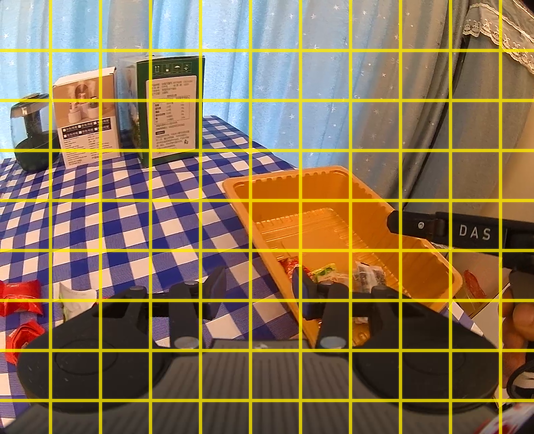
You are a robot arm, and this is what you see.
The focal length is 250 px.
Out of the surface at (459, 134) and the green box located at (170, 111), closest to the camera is the green box located at (170, 111).
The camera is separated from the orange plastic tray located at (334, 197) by 40.8 cm.
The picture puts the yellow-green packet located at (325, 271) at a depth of 28.8 cm.
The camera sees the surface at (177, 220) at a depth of 34.7 cm.
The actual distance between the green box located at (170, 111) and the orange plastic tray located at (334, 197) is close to 32.9 cm.
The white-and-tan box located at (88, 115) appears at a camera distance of 38.4 cm.
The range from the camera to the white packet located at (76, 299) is 21.1 cm.
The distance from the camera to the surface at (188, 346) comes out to 5.8 cm.
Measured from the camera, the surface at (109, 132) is 42.8 cm away.
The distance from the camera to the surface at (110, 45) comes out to 46.1 cm.
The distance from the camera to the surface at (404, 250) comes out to 30.0 cm.
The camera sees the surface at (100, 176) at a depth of 40.3 cm.
